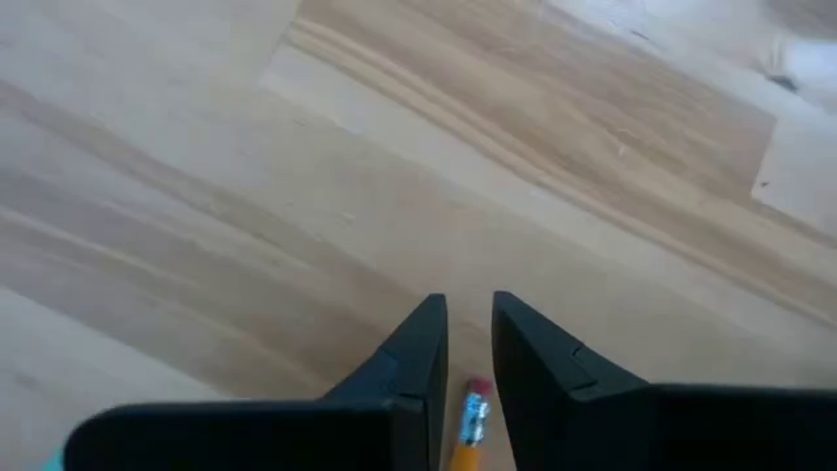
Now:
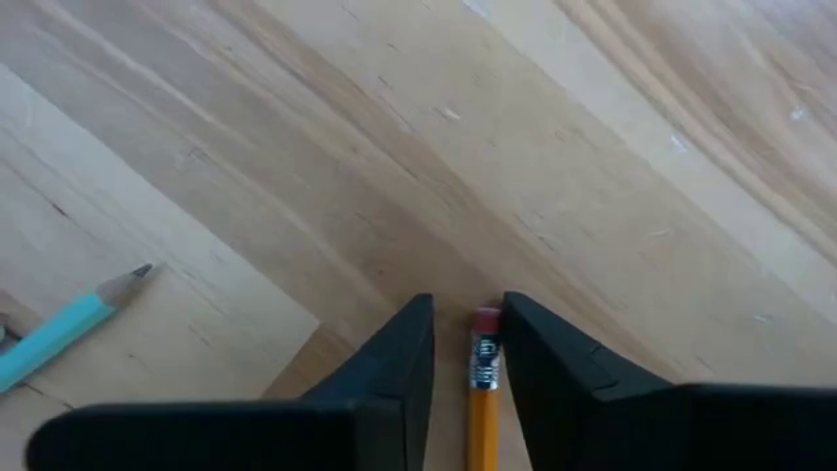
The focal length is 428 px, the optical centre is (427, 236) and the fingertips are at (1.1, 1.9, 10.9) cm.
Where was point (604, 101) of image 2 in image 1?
[472, 176]
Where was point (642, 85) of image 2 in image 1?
[496, 156]
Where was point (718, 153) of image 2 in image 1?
[570, 194]
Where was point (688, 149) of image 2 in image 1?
[547, 197]
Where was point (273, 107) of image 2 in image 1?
[198, 245]
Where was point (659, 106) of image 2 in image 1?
[513, 168]
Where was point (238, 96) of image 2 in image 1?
[168, 243]
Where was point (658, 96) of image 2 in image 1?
[509, 160]
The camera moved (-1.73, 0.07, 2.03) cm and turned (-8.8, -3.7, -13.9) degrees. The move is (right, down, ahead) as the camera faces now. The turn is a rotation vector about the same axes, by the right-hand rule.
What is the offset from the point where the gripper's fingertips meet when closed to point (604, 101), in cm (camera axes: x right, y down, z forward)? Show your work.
Same point in image 1: (472, 176)
Lens distortion: small
Corrected for the turn = (472, 176) rotated by (8.8, 3.7, 13.9) degrees = (524, 123)
Disparity in x = 524 - 604 = -80 px
Pixels from centre = 524 - 427 = 97 px
Depth = (focal length * move right - pixels from centre * move ahead) / disparity = (428 * (-1.73) - 97 * 2.03) / (-80) = (-740.44 - 196.91) / (-80) = -937.35 / (-80) = 11.7 cm
Right of the camera = (x - centre x) * depth / focal length = (604 - 427) * 11.7 / 428 = 4.8 cm
Down from the camera = (y - centre y) * depth / focal length = (101 - 236) * 11.7 / 428 = -3.7 cm
Offset = (right, down, depth) - fingertips = (4.8, -3.7, 11.7) - (1.1, 1.9, 10.9) = (3.7, -5.6, 0.8) cm
If I closed now, would that point be between the fingertips? no
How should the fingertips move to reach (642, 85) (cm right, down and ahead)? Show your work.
Same point in image 1: (496, 156)
Lens distortion: small
Corrected for the turn = (496, 156) rotated by (8.8, 3.7, 13.9) degrees = (554, 108)
Disparity in x = 554 - 642 = -88 px
Pixels from centre = 554 - 427 = 127 px
Depth = (focal length * move right - pixels from centre * move ahead) / disparity = (428 * (-1.73) - 127 * 2.03) / (-88) = (-740.44 - 257.81) / (-88) = -998.25 / (-88) = 11.3 cm
Right of the camera = (x - centre x) * depth / focal length = (642 - 427) * 11.3 / 428 = 5.7 cm
Down from the camera = (y - centre y) * depth / focal length = (85 - 236) * 11.3 / 428 = -4.0 cm
Offset = (right, down, depth) - fingertips = (5.7, -4.0, 11.3) - (1.1, 1.9, 10.9) = (4.6, -5.9, 0.4) cm
If I closed now, would that point be between the fingertips? no
